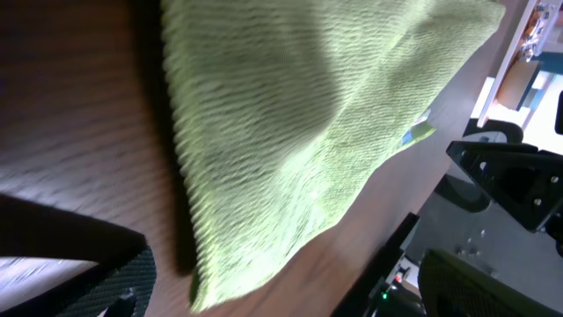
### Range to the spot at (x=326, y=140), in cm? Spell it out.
sixteen centimetres

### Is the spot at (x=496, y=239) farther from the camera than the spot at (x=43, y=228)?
yes

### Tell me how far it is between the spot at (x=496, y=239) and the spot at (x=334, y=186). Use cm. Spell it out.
three hundred sixty-six centimetres

